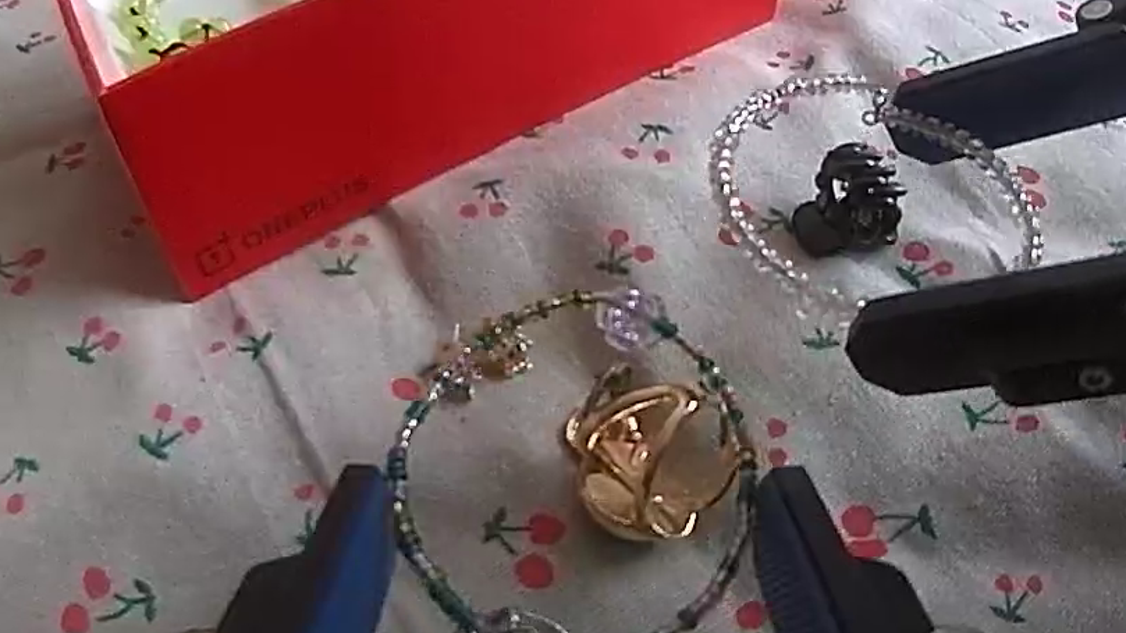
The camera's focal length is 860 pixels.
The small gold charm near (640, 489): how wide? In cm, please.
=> 3.0 cm.
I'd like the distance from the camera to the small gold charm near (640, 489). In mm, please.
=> 143 mm.
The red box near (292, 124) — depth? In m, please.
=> 0.157 m.
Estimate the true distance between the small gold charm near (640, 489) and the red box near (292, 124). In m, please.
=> 0.094 m.
